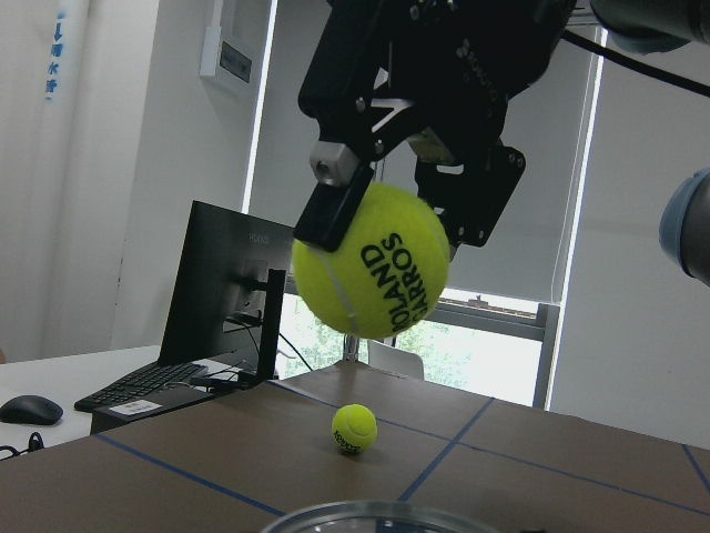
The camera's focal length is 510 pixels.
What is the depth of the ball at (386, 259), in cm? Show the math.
Physical size ≈ 6.7 cm
Opposite edges: (314, 313), (439, 220)
Apparent size = sqrt((439 - 314)^2 + (313 - 220)^2) = 156 px
Distance from the camera = focal length * physical size / apparent size = 510 * 6.7 / 156 = 21.9 cm
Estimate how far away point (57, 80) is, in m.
2.12
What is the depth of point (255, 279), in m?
1.21
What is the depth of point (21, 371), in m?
1.18
